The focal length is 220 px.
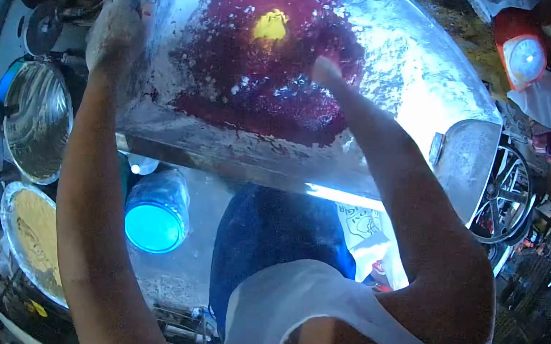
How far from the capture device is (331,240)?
51.2 centimetres

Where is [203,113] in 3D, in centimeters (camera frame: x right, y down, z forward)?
(-17.2, -14.2, 50.5)

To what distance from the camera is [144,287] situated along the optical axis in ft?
4.06

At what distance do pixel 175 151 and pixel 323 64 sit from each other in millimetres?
420

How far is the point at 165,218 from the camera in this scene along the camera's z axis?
852mm

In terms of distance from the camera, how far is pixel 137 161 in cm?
79.4

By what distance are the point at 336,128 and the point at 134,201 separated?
82.7 centimetres

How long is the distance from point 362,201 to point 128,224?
2.984 feet

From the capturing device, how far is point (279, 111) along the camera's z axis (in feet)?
1.85

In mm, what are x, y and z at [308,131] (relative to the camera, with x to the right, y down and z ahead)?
(91, -111, 599)

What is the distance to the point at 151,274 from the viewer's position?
1.22 m

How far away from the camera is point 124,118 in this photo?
0.32 metres

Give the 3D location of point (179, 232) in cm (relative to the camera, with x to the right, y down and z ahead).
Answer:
(-42.1, 27.1, 89.7)

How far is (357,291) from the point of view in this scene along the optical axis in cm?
22.3

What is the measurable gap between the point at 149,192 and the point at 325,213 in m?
0.72

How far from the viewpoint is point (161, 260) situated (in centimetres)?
121.5
